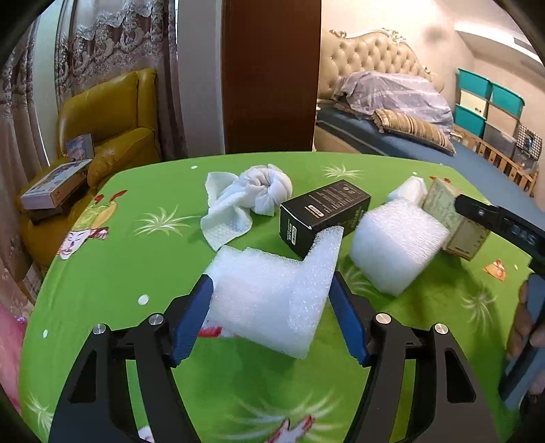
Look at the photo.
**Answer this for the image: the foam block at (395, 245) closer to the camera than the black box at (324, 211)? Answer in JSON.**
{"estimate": true}

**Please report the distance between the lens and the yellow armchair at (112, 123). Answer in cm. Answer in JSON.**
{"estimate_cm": 87.1}

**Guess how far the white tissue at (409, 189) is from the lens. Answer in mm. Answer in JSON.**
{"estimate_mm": 227}

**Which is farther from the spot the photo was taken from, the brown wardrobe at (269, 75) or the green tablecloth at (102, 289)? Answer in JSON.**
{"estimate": "brown wardrobe"}

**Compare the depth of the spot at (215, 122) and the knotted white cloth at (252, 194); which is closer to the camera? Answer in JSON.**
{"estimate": "knotted white cloth at (252, 194)"}

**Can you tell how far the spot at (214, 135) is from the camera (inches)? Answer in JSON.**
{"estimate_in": 50.9}

